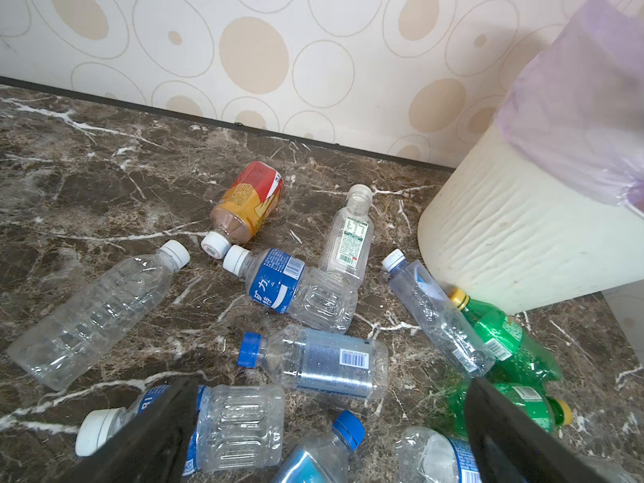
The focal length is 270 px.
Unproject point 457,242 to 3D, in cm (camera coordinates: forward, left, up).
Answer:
(37.5, -19.1, -0.2)

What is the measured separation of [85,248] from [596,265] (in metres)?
0.559

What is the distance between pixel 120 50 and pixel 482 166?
532mm

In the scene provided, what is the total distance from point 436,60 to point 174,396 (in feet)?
1.748

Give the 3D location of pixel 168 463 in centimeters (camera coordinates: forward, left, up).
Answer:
(8.2, 4.6, -6.2)

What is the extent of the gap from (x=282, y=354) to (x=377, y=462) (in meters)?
0.160

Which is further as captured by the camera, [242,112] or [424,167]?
[424,167]

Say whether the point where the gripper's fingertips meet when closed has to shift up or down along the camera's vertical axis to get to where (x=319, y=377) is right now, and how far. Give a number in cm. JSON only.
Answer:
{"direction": "down", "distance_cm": 7.7}

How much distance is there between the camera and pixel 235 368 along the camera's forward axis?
30.5 cm

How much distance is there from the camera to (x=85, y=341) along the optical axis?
243mm

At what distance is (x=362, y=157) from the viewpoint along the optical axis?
52.8cm

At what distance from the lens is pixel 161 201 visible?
0.376m

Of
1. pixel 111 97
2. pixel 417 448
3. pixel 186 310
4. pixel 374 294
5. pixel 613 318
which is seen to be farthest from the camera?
pixel 613 318

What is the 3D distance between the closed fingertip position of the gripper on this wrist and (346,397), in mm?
259

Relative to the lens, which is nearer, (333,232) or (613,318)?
(333,232)

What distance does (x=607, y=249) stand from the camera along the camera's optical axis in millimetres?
249

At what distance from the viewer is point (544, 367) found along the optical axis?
0.347 m

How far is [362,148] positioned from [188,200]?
0.353m

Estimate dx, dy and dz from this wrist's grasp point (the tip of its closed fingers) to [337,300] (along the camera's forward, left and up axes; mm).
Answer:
(215, -16, -12)

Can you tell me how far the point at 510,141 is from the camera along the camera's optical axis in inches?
11.16

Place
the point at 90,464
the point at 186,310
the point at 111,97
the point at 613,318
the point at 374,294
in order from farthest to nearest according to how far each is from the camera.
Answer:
1. the point at 613,318
2. the point at 111,97
3. the point at 374,294
4. the point at 186,310
5. the point at 90,464

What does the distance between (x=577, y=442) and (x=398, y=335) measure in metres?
0.288

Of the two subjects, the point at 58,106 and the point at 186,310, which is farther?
the point at 58,106

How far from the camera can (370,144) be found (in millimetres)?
567

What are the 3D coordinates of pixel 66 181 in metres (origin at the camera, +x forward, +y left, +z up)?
(0.354, 0.327, 0.072)

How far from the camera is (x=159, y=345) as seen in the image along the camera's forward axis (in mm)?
298

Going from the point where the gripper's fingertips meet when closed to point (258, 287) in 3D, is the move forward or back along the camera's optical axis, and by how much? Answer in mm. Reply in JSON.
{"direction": "forward", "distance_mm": 207}
